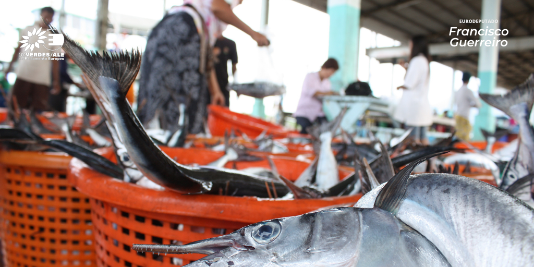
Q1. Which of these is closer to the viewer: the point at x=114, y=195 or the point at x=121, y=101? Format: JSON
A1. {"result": "point at x=121, y=101"}

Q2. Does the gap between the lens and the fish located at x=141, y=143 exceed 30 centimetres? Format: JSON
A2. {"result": true}

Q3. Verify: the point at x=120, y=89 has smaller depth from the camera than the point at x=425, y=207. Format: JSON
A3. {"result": false}

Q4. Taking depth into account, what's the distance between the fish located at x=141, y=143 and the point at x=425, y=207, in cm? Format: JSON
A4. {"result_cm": 46.7}

